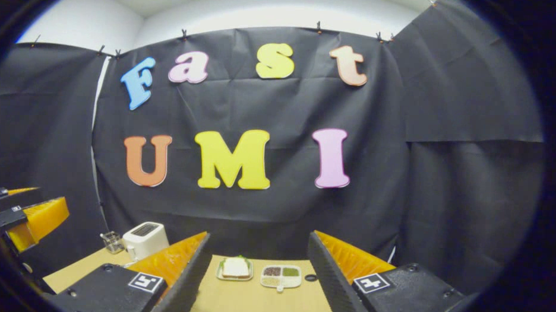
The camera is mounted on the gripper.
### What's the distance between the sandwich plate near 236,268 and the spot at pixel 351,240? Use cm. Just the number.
61.8

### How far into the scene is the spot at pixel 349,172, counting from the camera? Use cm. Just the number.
87.8

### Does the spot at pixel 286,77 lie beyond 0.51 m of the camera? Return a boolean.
true

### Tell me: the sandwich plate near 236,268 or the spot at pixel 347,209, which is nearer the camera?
sandwich plate near 236,268

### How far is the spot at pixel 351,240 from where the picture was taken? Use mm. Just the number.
879

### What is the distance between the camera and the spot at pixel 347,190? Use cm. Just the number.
87.8

